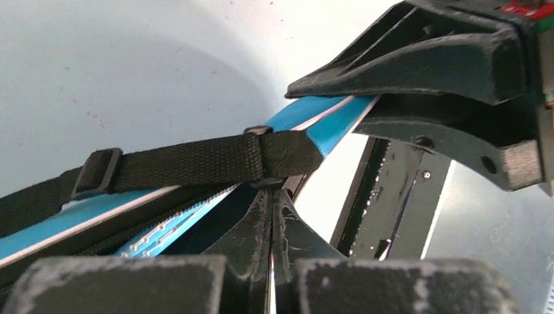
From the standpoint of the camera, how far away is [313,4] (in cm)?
39.5

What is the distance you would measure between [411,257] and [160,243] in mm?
427

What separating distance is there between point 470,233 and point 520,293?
182 mm

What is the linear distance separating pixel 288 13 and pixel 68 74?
0.760 ft

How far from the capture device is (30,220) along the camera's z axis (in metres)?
0.136

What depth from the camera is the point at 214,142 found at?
0.457 ft

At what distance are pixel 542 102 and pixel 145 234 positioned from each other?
0.474ft

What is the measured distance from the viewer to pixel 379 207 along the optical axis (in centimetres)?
45.3

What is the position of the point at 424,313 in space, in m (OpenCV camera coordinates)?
(0.013, 0.014, 0.031)

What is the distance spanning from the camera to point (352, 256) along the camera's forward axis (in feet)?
1.443

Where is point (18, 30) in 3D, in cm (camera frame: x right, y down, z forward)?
(-21.7, -10.6, 28.3)

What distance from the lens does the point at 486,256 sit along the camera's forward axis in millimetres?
545

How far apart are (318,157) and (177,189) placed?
61 millimetres

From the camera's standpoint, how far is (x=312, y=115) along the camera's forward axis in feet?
0.538

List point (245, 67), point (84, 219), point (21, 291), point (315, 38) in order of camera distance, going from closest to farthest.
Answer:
point (21, 291) < point (84, 219) < point (245, 67) < point (315, 38)

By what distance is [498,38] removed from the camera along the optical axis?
99mm

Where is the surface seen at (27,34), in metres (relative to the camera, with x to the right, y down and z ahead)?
(-0.212, -0.104, 0.286)

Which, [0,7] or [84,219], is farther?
[0,7]

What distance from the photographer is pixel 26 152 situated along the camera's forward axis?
0.954ft

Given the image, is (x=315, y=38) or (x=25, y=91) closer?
(x=25, y=91)

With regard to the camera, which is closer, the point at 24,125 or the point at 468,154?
the point at 468,154

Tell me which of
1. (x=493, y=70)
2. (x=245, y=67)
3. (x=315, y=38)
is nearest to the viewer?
(x=493, y=70)

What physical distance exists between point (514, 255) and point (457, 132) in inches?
22.85
